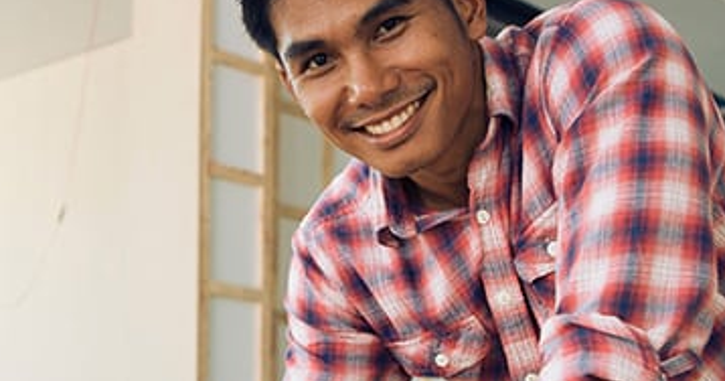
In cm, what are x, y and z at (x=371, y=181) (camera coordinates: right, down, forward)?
(1, -1, 124)

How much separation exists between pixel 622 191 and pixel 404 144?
0.72 feet

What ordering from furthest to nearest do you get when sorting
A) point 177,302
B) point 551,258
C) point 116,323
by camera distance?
1. point 116,323
2. point 177,302
3. point 551,258

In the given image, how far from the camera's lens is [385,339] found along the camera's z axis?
1288 millimetres

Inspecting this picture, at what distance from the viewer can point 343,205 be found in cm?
128

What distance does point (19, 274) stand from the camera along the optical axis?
616 cm

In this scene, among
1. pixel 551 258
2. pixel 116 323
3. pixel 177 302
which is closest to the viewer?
pixel 551 258

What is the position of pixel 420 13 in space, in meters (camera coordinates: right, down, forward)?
(0.05, -0.14, 1.11)

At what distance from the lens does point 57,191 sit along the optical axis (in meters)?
6.09

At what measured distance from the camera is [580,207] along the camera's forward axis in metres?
1.00

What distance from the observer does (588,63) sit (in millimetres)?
1059

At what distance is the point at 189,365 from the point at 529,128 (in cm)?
301

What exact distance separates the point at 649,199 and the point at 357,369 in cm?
42

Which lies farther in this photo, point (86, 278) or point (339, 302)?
point (86, 278)

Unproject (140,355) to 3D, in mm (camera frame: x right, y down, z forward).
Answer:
(-697, 519, 4171)

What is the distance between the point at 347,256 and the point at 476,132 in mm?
180

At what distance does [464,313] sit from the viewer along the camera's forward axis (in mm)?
1216

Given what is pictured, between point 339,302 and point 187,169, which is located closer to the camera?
point 339,302

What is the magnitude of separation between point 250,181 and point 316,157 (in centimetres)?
42

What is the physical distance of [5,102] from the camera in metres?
6.45

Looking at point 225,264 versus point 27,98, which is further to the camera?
point 27,98

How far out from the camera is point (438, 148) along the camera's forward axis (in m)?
1.13

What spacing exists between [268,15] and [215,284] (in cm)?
302
